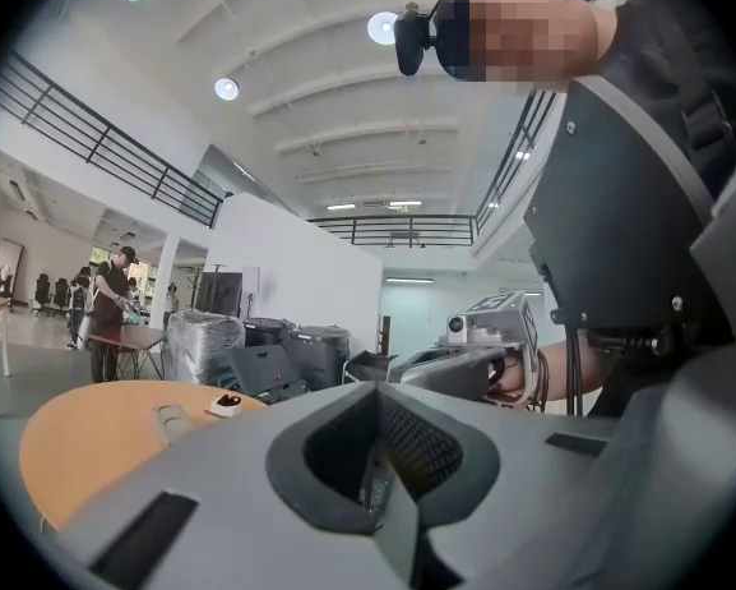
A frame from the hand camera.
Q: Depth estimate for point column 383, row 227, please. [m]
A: 5.17m.
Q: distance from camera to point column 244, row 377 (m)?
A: 1.18m.
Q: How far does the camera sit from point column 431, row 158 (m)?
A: 5.41m.
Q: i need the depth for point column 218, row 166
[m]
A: 5.16m.
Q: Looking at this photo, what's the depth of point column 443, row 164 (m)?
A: 5.51m.
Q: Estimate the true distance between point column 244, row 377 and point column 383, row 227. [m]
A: 4.87m.
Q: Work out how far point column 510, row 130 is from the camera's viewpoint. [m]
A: 3.27m.
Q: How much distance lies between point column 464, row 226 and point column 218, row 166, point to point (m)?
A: 8.63m.
